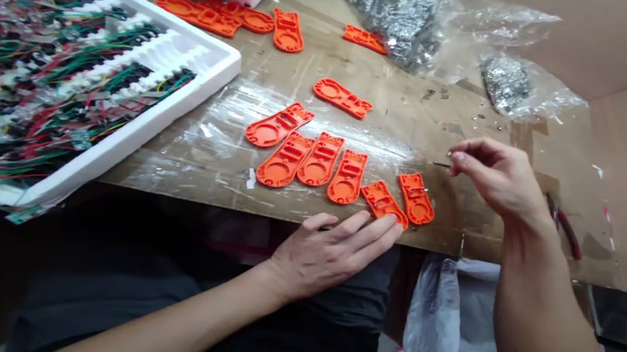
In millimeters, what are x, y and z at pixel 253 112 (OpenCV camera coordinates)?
(-70, -101, 327)

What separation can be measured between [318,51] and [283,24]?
0.064m

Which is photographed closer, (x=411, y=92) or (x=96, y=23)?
(x=96, y=23)

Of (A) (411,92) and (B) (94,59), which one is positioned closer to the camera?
(B) (94,59)

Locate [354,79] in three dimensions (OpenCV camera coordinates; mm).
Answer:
(61, -195, 379)

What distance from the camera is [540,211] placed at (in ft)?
0.864

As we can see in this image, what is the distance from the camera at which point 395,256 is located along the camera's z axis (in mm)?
431

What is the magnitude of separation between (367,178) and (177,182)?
0.693 ft

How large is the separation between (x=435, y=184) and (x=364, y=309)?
0.252 metres

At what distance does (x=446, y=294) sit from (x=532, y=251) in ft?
1.064

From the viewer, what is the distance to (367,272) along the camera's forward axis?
0.397 meters

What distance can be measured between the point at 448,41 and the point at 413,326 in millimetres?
752

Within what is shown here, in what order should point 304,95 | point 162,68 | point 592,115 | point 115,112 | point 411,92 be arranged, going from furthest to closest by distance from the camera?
point 592,115 → point 411,92 → point 304,95 → point 162,68 → point 115,112

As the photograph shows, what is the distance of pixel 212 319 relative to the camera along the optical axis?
0.295m

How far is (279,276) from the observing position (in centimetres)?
32.8

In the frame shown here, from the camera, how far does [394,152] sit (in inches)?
14.59

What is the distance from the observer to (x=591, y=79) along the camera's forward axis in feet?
1.743

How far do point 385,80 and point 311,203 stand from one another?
0.919 feet

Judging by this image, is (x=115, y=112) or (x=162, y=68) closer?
(x=115, y=112)

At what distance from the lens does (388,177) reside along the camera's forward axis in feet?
1.188

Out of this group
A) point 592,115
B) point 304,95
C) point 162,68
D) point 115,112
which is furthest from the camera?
point 592,115

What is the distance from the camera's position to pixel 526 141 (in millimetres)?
459

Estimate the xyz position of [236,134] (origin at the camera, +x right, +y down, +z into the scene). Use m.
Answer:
(-0.085, -0.065, 0.318)
